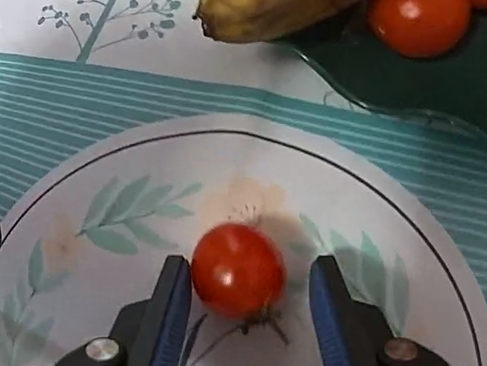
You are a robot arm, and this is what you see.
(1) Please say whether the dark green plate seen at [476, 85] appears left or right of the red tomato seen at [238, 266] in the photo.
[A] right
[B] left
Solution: [A]
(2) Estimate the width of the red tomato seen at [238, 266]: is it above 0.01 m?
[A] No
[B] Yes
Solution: [B]
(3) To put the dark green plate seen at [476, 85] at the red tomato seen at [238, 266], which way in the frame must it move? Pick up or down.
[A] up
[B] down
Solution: [B]
